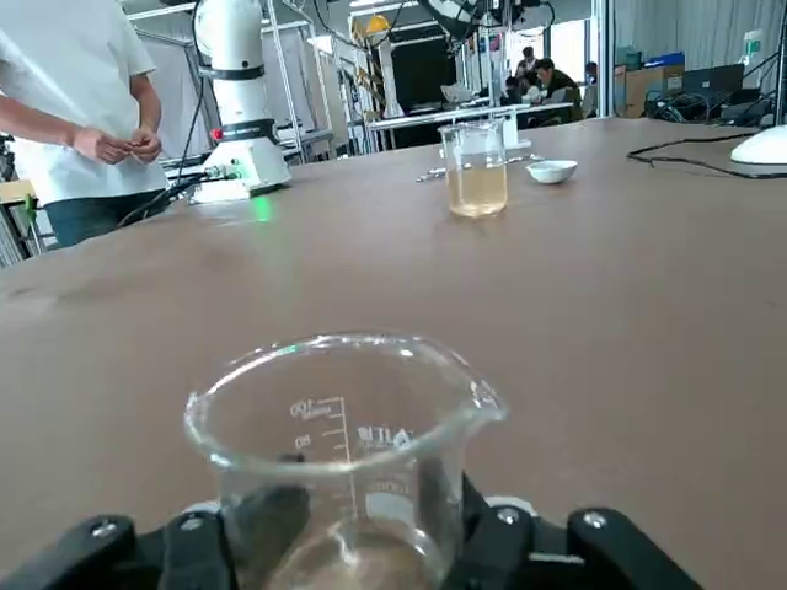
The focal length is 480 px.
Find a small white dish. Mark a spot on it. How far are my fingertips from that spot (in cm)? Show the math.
Where the fingertips would meet: at (369, 463), depth ≈ 15.6 cm
Small white dish: at (550, 171), depth ≈ 64.2 cm
Forward = object depth − fingertip depth = 64.2 − 15.6 = 48.6 cm
Right of the fingertips ≈ 21.8 cm
Down from the fingertips ≈ -22.5 cm
Total distance = √(forward² + right² + down²) = √(48.6² + 21.8² + (-22.5)²) = 57.8 cm
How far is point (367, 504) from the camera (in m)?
0.108
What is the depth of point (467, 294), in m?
0.332
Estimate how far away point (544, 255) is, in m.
0.388
